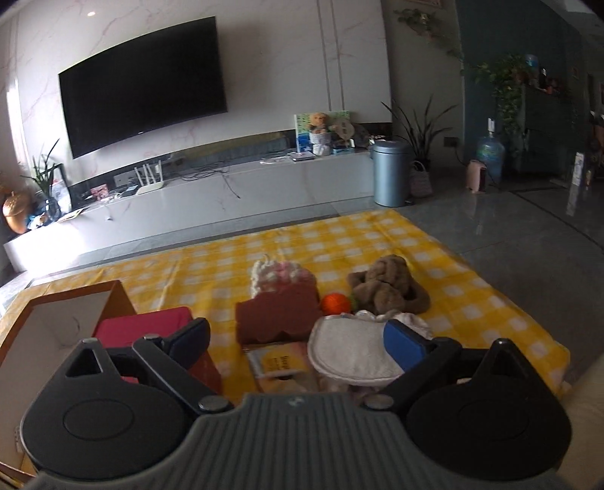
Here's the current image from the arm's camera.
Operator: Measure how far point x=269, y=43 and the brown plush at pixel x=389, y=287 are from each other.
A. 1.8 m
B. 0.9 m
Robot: A. 1.8 m
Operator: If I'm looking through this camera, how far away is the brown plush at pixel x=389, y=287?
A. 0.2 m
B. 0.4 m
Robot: B. 0.4 m
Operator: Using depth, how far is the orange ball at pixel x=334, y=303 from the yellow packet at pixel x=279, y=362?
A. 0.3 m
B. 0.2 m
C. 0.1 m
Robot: C. 0.1 m
